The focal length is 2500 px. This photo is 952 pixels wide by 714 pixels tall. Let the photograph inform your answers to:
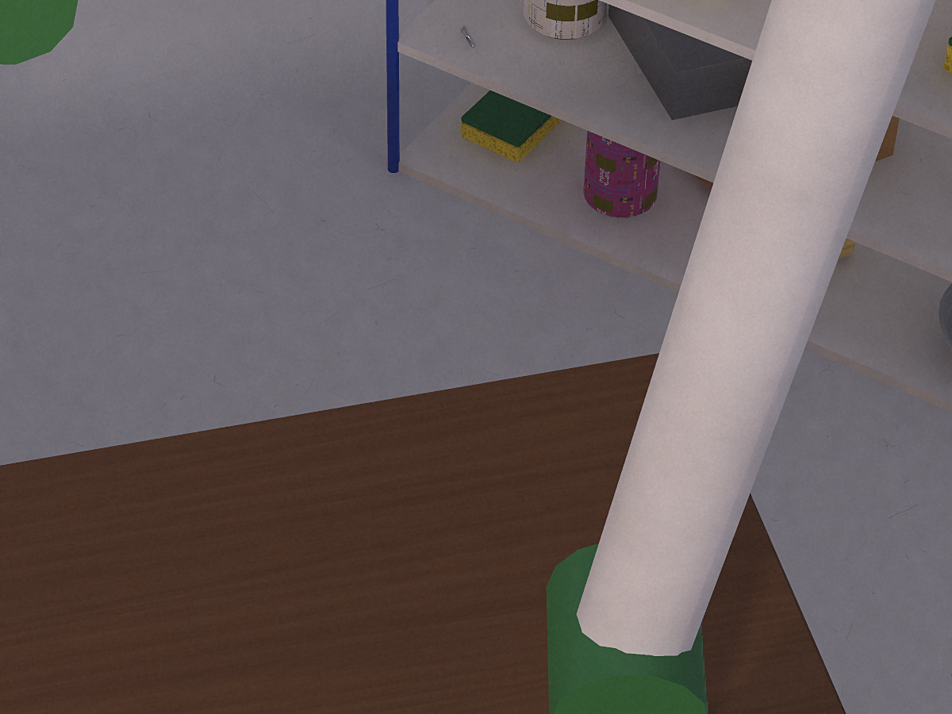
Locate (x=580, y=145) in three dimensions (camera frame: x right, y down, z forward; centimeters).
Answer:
(10.7, -21.7, 256.2)

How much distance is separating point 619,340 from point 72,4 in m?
1.61

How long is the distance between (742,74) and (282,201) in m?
0.49

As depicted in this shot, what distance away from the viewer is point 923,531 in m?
2.22

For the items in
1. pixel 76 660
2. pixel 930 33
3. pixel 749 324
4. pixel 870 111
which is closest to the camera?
pixel 870 111

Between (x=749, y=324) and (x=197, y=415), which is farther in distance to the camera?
(x=197, y=415)

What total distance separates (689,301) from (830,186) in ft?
0.24

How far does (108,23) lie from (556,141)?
521 mm

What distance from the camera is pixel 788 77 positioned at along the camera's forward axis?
727 mm

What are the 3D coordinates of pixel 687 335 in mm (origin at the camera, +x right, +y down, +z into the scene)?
(69, -7, 810)

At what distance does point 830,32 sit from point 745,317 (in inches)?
4.48

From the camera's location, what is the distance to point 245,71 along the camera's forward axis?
265.5 cm

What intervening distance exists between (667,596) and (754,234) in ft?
0.57

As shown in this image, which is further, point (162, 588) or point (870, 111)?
point (162, 588)

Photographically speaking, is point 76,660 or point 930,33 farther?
point 930,33

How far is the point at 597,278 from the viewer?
2.44m

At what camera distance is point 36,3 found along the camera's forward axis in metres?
0.80

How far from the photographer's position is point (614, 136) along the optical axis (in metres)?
2.34

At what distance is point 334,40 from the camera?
2694 mm

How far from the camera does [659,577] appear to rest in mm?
882

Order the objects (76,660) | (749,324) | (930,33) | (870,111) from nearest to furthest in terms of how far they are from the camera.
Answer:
(870,111) → (749,324) → (76,660) → (930,33)

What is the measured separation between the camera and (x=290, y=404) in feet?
7.60

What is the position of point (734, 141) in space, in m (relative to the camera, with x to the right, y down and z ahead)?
(0.079, -0.066, 0.761)
